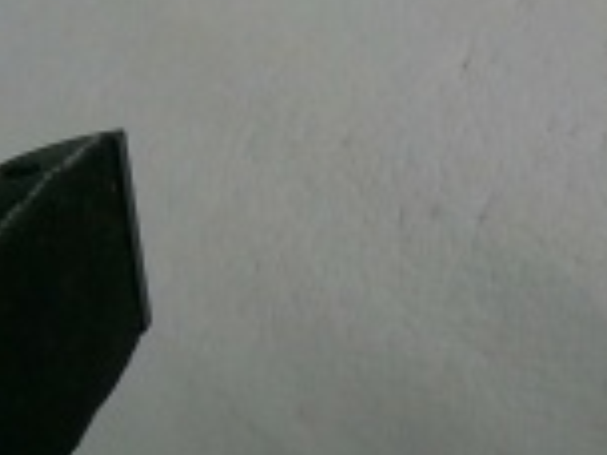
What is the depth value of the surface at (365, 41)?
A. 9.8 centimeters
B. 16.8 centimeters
B. 16.8 centimeters
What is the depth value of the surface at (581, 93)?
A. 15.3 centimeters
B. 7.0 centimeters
A. 15.3 centimeters
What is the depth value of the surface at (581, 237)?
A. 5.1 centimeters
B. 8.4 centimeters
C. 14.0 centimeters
C. 14.0 centimeters
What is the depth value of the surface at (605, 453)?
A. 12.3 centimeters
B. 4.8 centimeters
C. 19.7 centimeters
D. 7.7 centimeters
A. 12.3 centimeters
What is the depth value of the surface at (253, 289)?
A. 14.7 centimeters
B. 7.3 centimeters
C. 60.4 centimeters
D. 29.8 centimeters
A. 14.7 centimeters
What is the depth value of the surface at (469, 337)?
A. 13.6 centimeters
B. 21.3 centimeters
A. 13.6 centimeters
